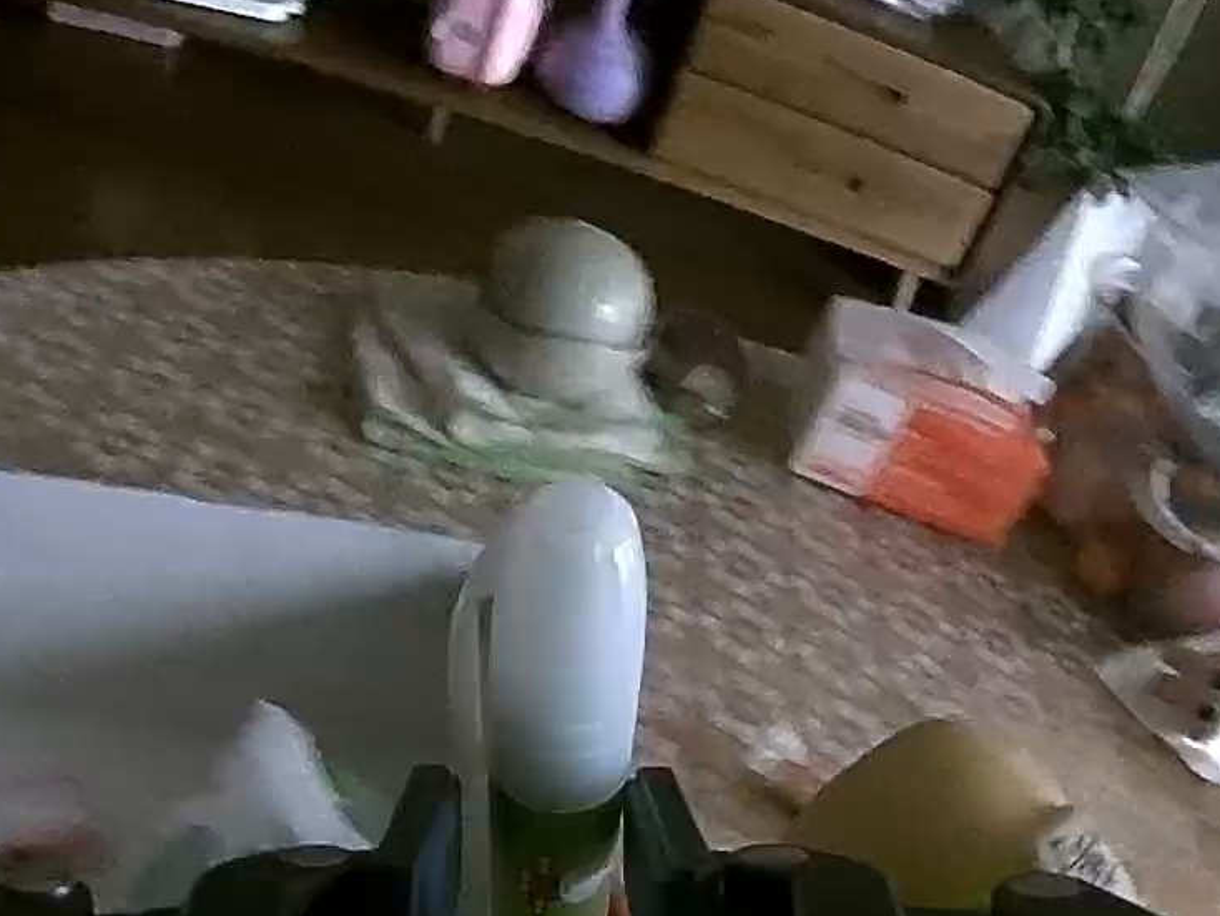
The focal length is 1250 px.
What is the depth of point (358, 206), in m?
1.744
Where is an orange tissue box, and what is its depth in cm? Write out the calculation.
Location: (916, 423)
Endpoints: (892, 509), (958, 332)
Size in pixels = √((958 - 892)² + (509 - 332)²) = 189 px
Actual size ≈ 10.3 cm
Distance = focal length · actual size / size in pixels = 1250 · 10.3 / 189 = 68.1 cm
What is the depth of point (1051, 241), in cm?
173.5
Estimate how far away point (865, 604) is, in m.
0.604
